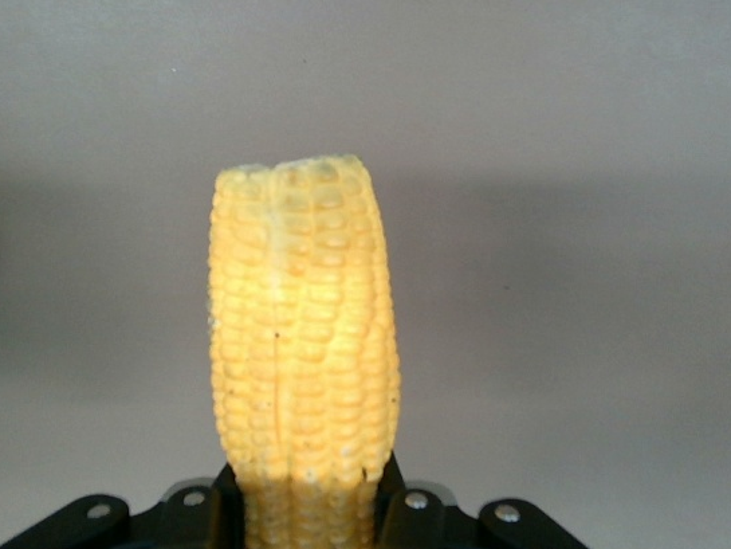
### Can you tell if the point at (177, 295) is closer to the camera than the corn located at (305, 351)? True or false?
false

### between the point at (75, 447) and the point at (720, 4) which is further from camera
the point at (75, 447)

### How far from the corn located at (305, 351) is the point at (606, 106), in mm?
341 mm

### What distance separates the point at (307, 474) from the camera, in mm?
115 mm

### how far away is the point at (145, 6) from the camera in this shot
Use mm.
324 mm

